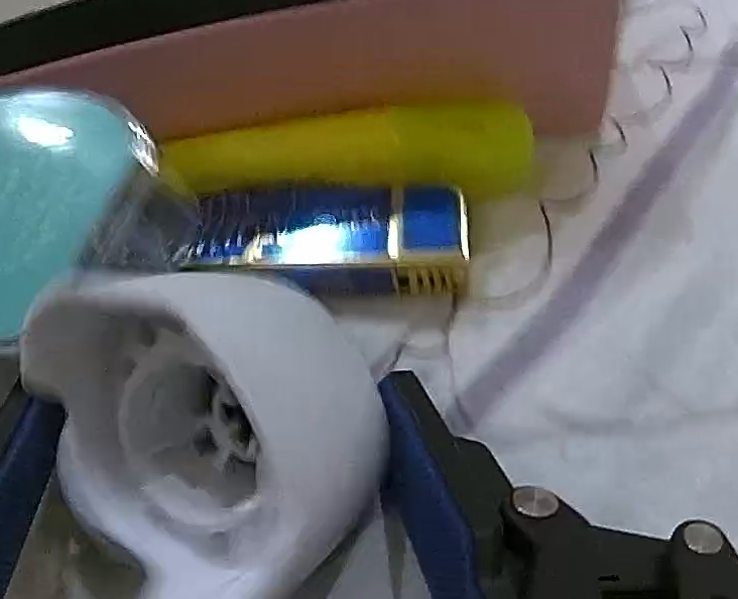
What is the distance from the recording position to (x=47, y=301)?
0.281 ft

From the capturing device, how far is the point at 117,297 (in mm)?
88

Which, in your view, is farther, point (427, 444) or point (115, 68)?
point (115, 68)

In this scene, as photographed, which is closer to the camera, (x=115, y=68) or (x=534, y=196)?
(x=115, y=68)

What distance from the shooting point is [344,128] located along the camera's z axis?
0.129 m

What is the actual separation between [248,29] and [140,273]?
5.2 centimetres

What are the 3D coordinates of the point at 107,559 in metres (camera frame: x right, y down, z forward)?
(-0.049, 0.054, 0.110)

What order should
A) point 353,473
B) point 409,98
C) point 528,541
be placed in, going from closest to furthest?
point 528,541 < point 353,473 < point 409,98

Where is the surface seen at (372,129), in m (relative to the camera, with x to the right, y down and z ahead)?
(0.001, -0.035, 0.128)

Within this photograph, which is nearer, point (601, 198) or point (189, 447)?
point (189, 447)

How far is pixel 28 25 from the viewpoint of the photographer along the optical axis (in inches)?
4.13

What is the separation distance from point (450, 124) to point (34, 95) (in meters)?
0.088

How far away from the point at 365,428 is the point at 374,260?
0.121 ft

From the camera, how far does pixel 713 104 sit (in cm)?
14.4

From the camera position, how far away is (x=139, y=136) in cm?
10.6

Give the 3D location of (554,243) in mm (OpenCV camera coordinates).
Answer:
(41, -11, 133)

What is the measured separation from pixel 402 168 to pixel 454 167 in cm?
1.1

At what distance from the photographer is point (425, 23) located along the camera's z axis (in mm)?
113

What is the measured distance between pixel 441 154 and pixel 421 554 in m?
0.078

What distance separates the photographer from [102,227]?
95 millimetres

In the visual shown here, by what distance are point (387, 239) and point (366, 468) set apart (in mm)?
47

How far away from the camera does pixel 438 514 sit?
8.5 cm

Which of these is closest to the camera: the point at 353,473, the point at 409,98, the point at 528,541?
the point at 528,541
